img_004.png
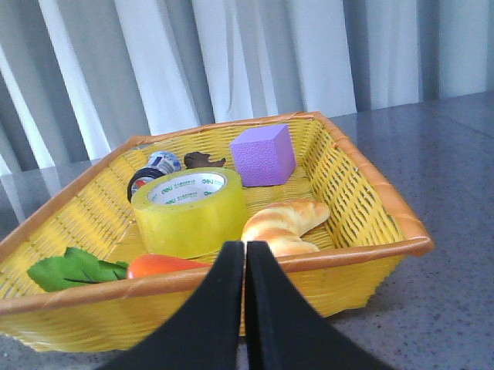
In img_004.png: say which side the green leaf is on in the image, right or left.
Left

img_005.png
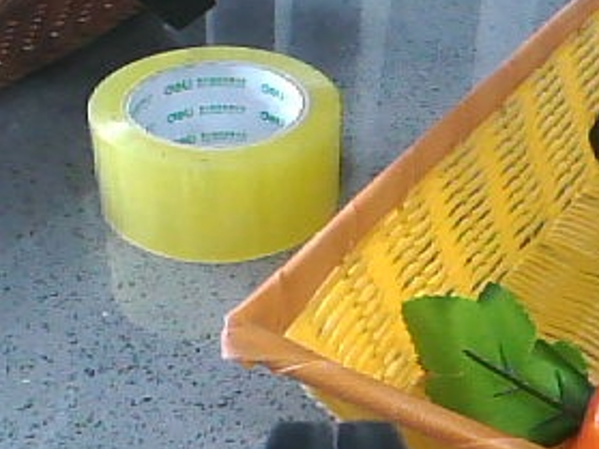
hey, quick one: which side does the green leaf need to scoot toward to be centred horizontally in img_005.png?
Left

